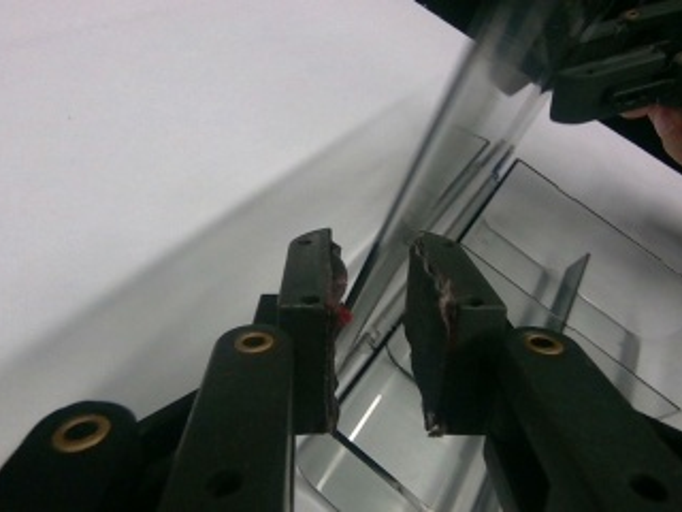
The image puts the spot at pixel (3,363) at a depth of 148 mm.
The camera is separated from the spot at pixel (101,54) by 252 mm.
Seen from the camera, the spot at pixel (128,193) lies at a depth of 204 mm.
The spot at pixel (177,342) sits 172 mm from the camera.
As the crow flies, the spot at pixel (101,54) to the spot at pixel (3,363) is 182 mm.
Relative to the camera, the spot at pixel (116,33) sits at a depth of 268 mm.
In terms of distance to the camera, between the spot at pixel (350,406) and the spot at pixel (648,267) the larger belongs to the spot at pixel (648,267).
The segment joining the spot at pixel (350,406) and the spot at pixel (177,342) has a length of 70 mm.
